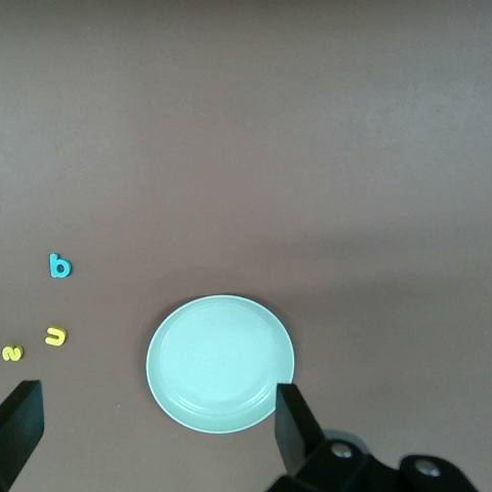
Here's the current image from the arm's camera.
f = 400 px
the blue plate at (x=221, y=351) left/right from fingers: Right 2.4 inches.
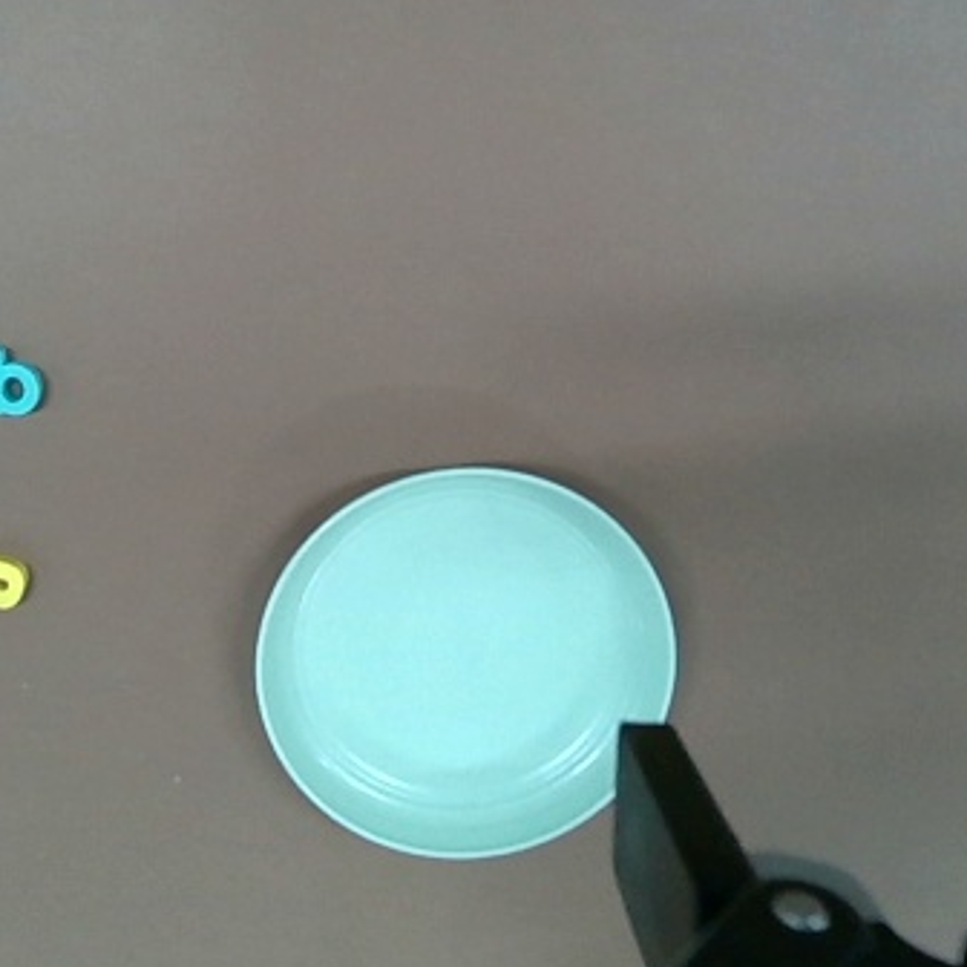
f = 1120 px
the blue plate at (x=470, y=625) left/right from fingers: Right 2.5 inches.
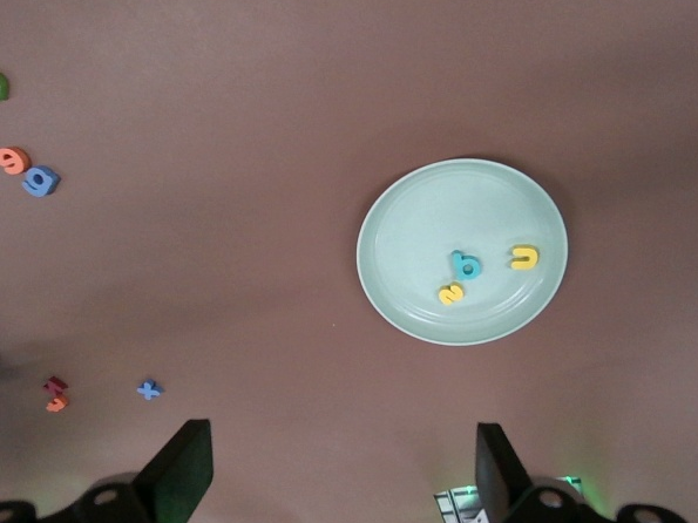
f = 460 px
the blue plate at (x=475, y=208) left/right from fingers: Right 4.1 inches.
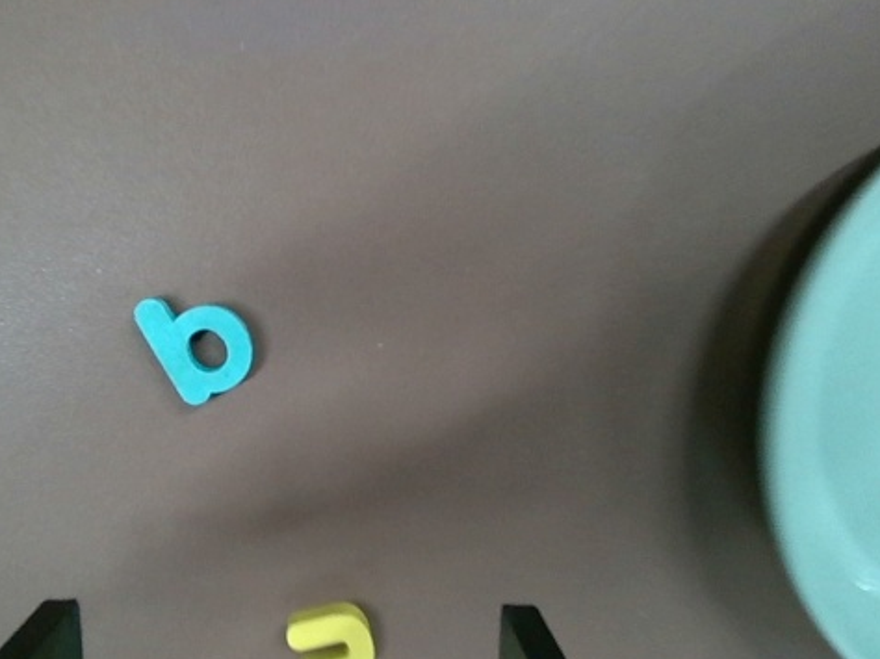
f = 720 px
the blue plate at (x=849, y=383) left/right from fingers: Right 6.4 inches.
